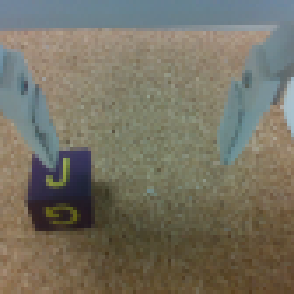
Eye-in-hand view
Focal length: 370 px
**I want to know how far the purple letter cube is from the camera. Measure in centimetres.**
20.0 cm

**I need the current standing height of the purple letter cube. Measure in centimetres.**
3.4 cm

